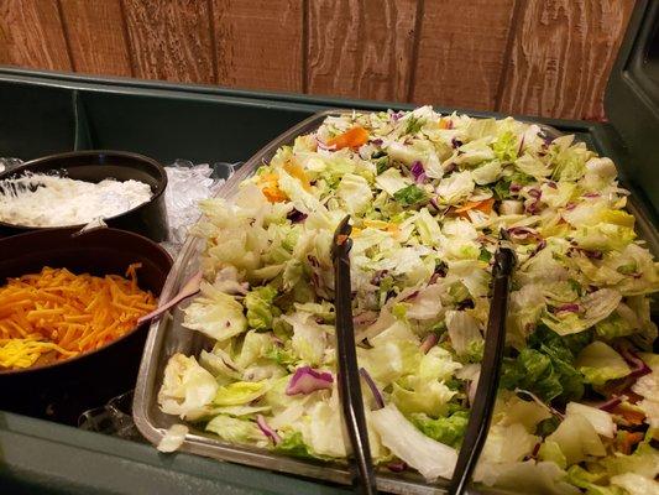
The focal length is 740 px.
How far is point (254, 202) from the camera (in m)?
0.669
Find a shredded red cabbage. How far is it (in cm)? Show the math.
Position in the image: (308, 381)
Opposite edges: (286, 387), (331, 376)
Size in the image = √((331 − 286)² + (387 − 376)²) = 46 px
Actual size ≈ 3.4 cm
Depth = focal length × actual size ÷ size in the image = 740 × 3.4 ÷ 46 = 54.7 cm
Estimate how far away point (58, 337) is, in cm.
64.7
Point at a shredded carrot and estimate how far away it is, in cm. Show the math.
Position in the image: (350, 139)
Opposite edges: (328, 145), (367, 133)
Size in the image = √((367 − 328)² + (145 − 133)²) = 41 px
Actual size ≈ 4.4 cm
Depth = focal length × actual size ÷ size in the image = 740 × 4.4 ÷ 41 = 79.4 cm
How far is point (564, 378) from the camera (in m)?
0.528
